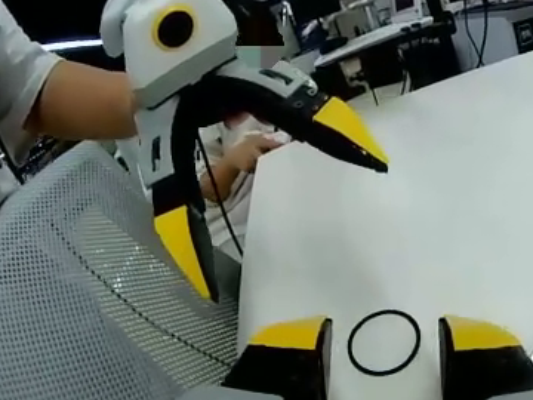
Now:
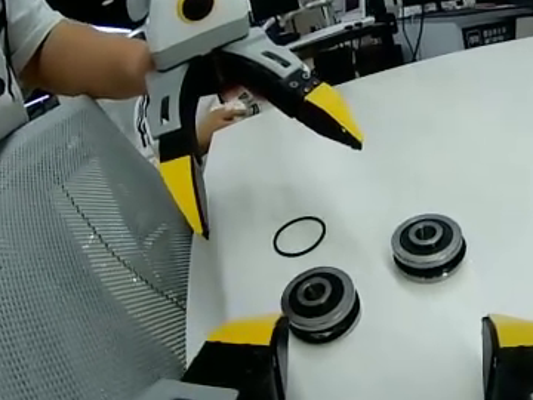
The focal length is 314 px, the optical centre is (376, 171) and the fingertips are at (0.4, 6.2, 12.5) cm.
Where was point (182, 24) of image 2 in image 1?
[162, 53]
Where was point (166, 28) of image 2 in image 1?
[145, 61]
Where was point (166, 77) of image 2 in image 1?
[156, 115]
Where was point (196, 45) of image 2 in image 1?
[182, 74]
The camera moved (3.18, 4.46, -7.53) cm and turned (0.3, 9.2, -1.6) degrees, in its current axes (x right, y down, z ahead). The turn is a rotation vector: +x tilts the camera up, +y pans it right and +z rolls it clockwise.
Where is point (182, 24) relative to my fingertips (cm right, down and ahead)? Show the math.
In image 1: (162, 53)
Lens distortion: too large to triangulate
Estimated depth: about 16.0 cm
Right of the camera: about -12.6 cm
Down from the camera: about -9.6 cm
Offset = (right, down, depth) - fingertips = (-12.6, -9.6, 16.0) - (0.4, 6.2, 12.5) = (-13.0, -15.8, 3.5) cm
Between the fingers? no
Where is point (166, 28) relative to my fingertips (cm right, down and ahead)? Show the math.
In image 1: (145, 61)
Lens distortion: too large to triangulate
Estimated depth: about 15.4 cm
Right of the camera: about -13.5 cm
Down from the camera: about -9.2 cm
Offset = (right, down, depth) - fingertips = (-13.5, -9.2, 15.4) - (0.4, 6.2, 12.5) = (-13.9, -15.4, 2.9) cm
Between the fingers? no
